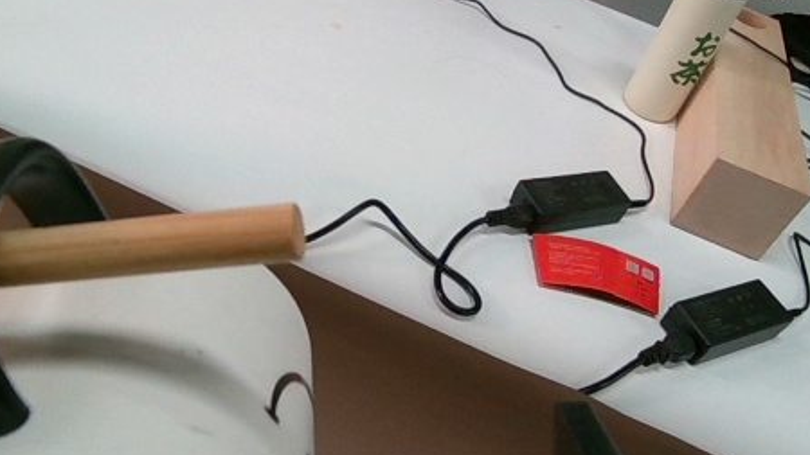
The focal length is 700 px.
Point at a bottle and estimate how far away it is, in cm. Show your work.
Position in the image: (692, 35)
Endpoints: (667, 14), (718, 44)
Apparent size = √((718 − 667)² + (44 − 14)²) = 59 px
Physical size ≈ 6.4 cm
Distance = focal length × physical size / apparent size = 700 × 6.4 / 59 = 75.9 cm
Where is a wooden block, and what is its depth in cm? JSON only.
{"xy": [738, 150], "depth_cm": 65.6}
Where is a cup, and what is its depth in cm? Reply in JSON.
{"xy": [85, 401], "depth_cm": 12.0}
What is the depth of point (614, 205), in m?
0.655
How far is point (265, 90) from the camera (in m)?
0.696
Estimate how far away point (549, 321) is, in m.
0.565
